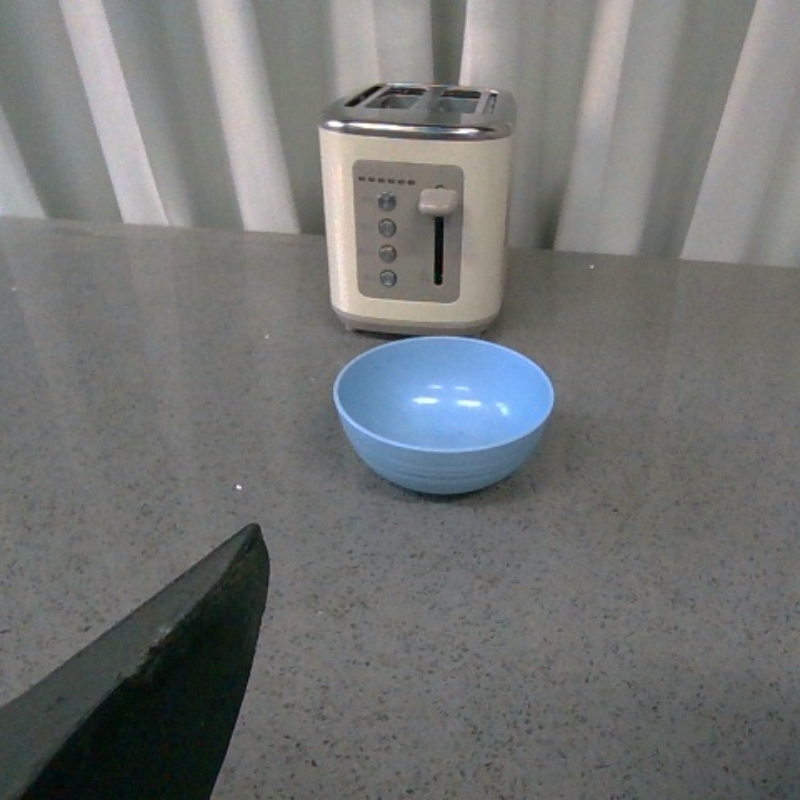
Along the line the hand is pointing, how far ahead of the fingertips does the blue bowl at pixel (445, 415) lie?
0.323m

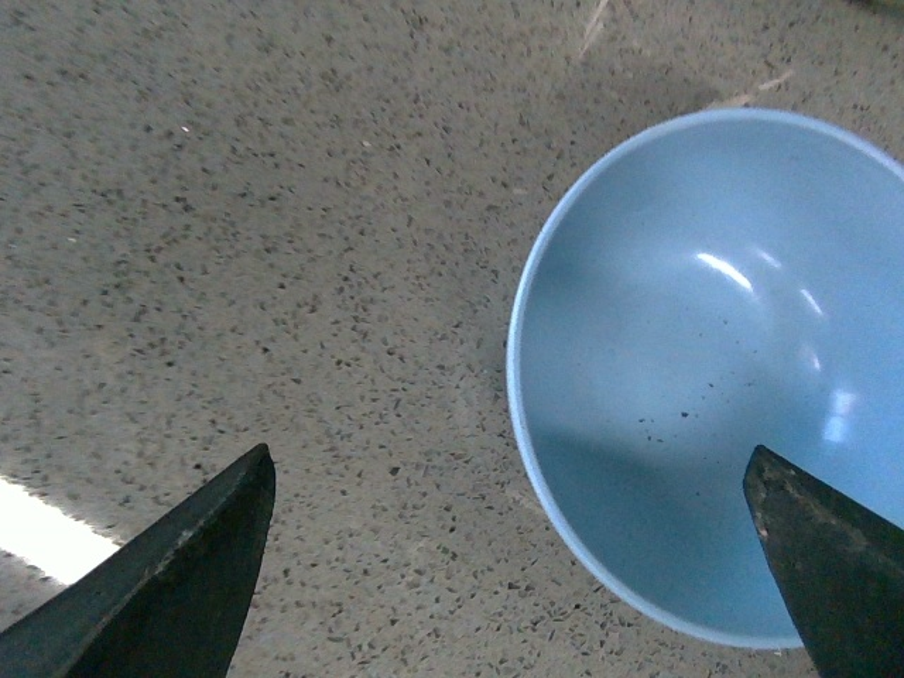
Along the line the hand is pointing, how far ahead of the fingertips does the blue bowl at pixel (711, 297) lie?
0.099m

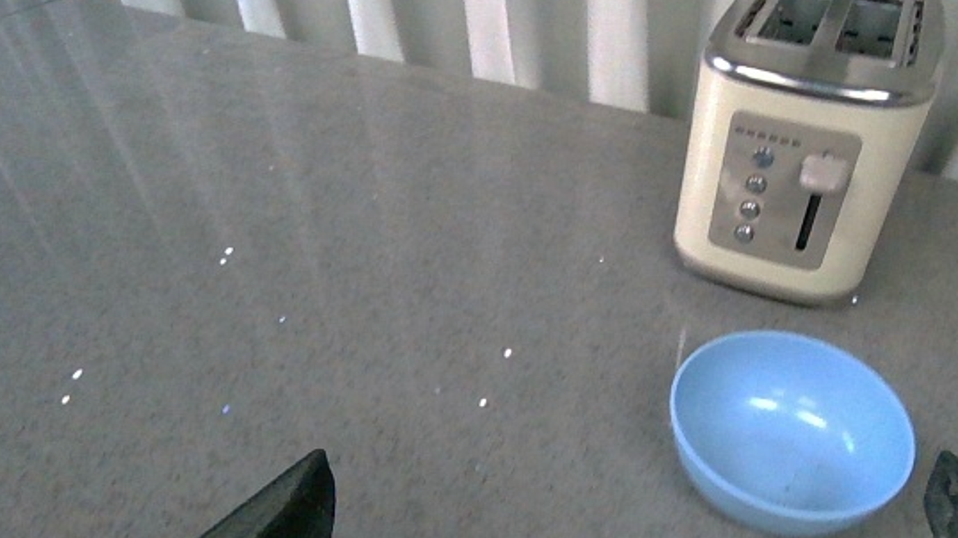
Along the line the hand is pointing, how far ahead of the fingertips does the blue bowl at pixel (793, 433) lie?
0.276m

